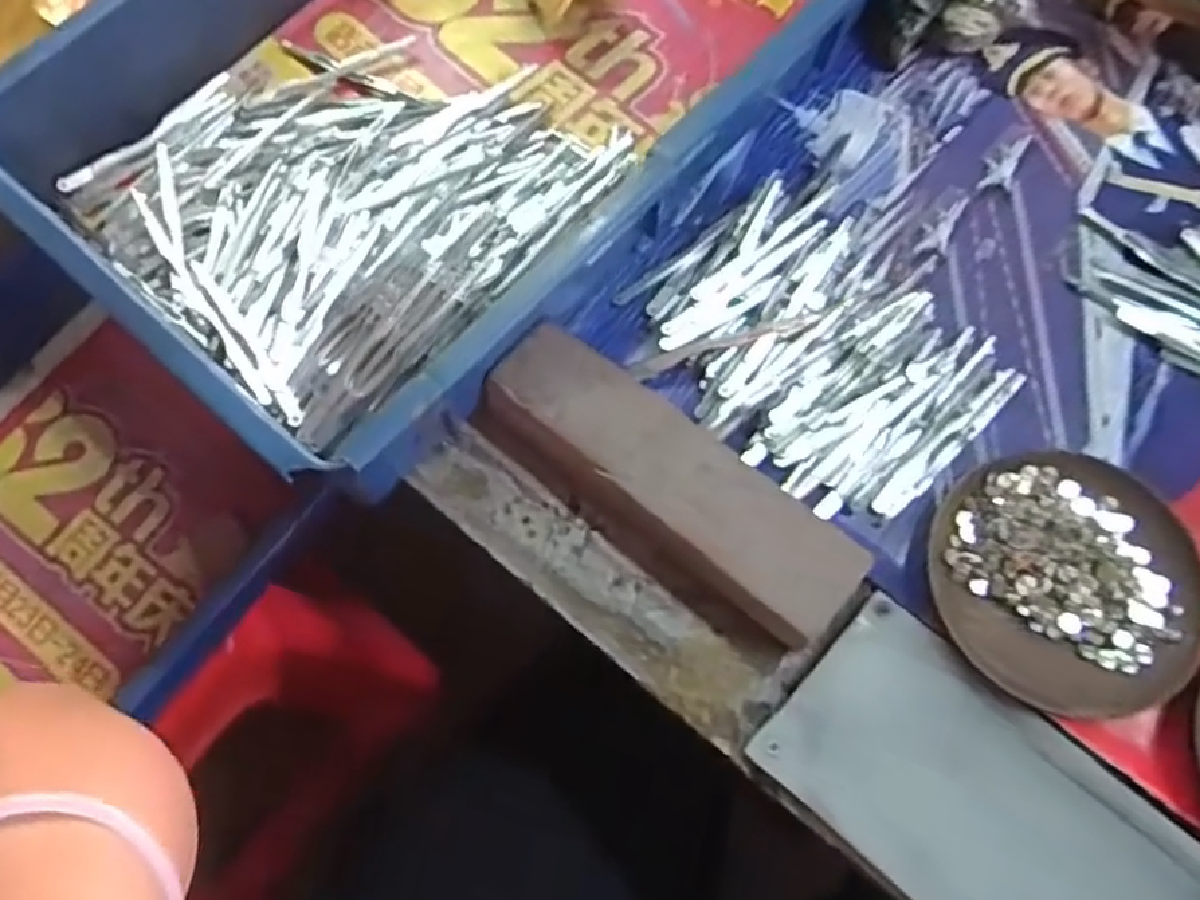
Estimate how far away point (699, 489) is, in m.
0.39
